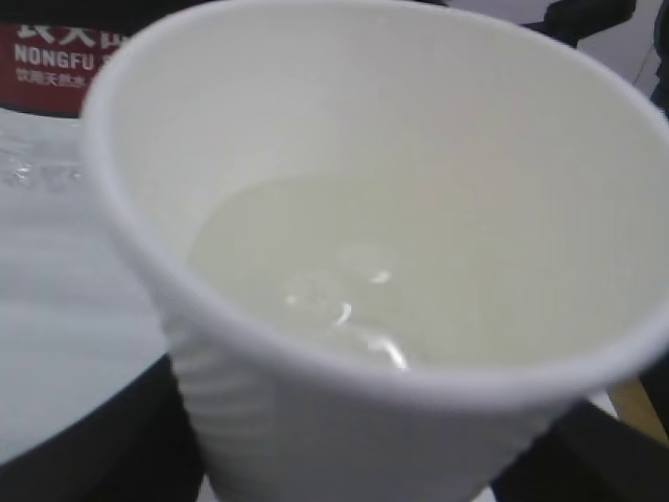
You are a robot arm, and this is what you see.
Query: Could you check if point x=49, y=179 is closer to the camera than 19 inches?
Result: yes
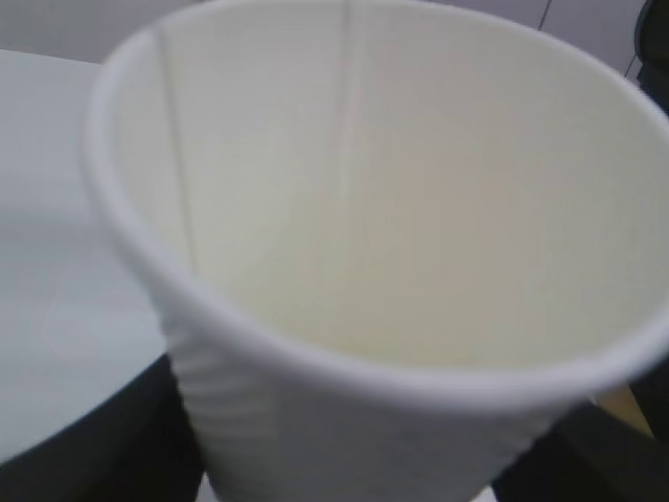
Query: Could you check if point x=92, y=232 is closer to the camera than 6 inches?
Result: no
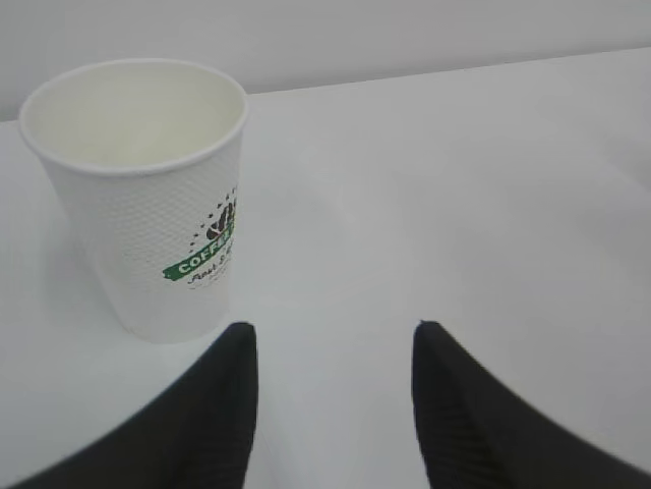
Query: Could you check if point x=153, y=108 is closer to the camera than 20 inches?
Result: yes
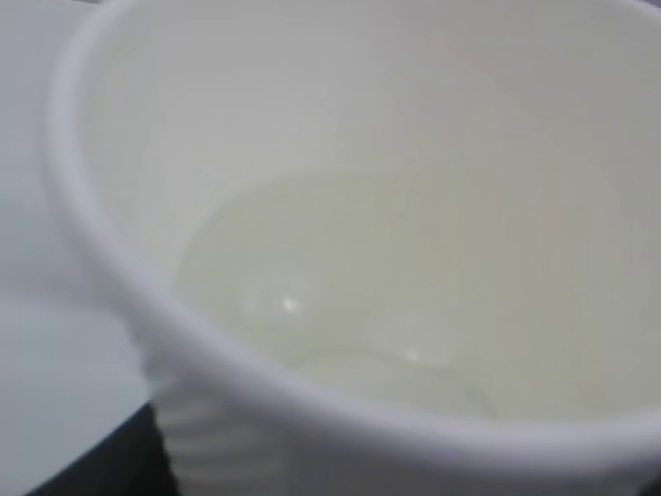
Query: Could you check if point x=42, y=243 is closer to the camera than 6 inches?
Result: no
